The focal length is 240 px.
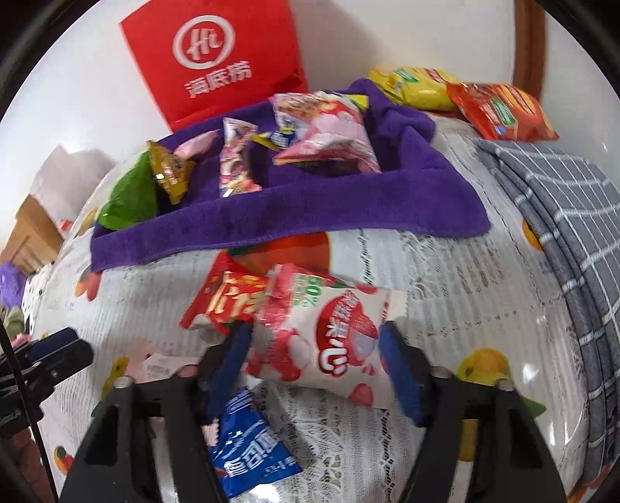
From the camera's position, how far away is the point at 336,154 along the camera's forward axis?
13.7cm

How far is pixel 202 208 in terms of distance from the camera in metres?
0.15

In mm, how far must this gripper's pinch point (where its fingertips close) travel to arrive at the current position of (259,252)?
66

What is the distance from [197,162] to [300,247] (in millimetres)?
205

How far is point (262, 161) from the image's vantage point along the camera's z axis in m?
0.22

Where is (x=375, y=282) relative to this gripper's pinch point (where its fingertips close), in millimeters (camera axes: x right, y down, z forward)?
(35, -25, 9)

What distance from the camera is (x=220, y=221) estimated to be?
0.15 meters

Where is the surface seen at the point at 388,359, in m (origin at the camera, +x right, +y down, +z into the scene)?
(0.032, 0.041, 0.094)

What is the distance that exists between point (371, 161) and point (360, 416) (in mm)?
150

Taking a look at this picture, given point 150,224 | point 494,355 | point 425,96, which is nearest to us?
point 494,355

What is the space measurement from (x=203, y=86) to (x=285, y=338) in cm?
34.1

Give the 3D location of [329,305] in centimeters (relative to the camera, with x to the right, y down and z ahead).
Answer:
(0.7, 2.1, 11.6)

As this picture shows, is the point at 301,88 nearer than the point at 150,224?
No

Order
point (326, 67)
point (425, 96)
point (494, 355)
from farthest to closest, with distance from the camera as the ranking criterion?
1. point (326, 67)
2. point (425, 96)
3. point (494, 355)

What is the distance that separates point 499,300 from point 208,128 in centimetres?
37.5

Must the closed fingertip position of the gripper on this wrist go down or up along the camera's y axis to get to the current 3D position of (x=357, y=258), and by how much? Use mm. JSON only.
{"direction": "up", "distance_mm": 40}

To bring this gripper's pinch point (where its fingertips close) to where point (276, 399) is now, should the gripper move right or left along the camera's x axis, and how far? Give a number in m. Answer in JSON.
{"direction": "left", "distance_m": 0.022}

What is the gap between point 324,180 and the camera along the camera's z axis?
142mm

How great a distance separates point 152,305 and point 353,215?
0.547 ft

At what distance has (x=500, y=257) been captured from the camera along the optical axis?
5.21 inches

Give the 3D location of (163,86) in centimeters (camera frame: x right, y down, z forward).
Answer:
(-22.1, -25.8, 22.1)

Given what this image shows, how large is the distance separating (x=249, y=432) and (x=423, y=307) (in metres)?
0.12

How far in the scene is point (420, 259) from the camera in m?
0.14

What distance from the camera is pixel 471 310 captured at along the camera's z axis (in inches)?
4.69

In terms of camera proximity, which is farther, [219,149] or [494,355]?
[219,149]

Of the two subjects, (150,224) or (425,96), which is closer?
(150,224)

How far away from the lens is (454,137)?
22.1 centimetres
